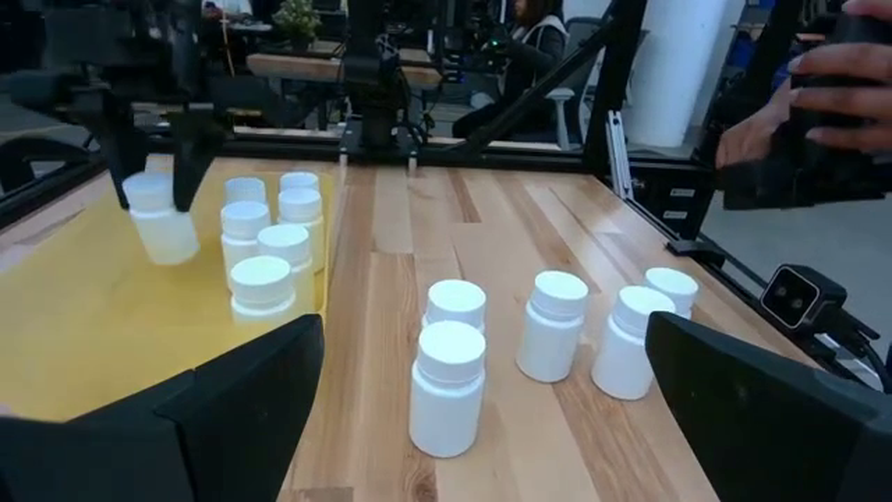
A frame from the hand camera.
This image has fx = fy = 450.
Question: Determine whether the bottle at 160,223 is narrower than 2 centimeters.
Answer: No.

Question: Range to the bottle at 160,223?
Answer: 35.0 centimeters.

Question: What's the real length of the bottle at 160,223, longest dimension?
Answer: 7.8 centimeters.

